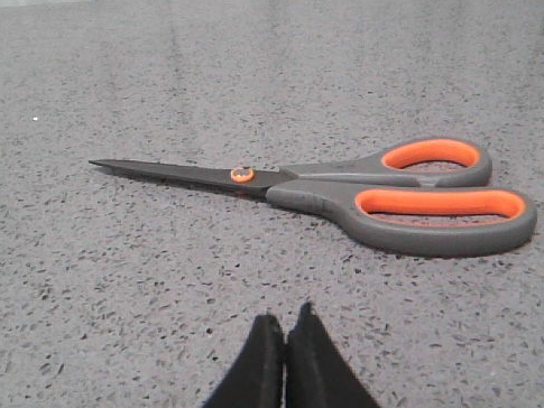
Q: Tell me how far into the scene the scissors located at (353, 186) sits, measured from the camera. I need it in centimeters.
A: 23.2 centimeters.
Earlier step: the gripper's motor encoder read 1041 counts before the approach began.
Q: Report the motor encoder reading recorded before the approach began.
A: The motor encoder read 1041 counts before the approach began.
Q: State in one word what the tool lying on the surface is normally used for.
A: Cutting
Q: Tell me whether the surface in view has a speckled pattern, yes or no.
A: Yes, it's speckled.
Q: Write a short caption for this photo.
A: A pair of grey and orange scissors lies closed on a speckled grey surface.
